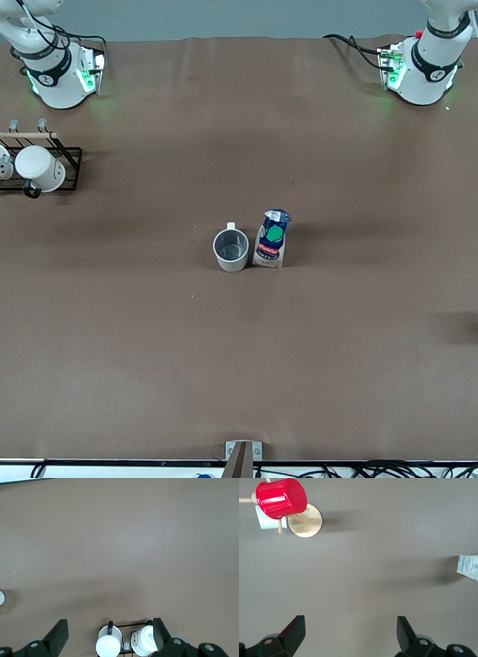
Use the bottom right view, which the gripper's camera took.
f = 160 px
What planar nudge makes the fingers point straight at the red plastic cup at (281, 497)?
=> Left by 5.5 inches, up by 7.1 inches
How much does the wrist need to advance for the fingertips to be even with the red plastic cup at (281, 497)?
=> About 5.6 inches
